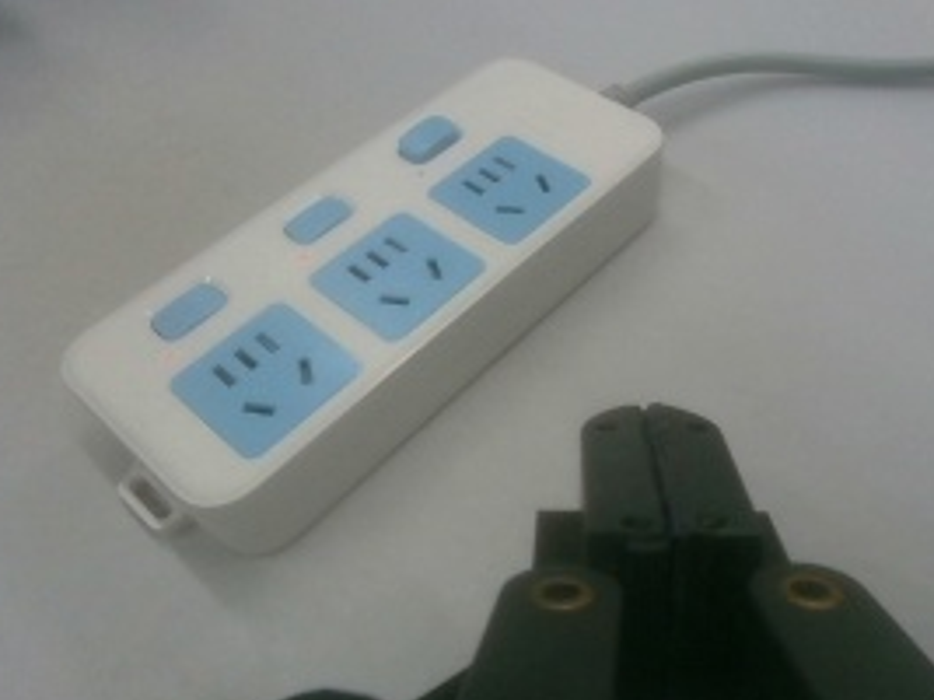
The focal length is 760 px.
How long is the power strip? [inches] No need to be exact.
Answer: about 7 in
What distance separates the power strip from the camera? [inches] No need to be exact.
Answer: about 8 in
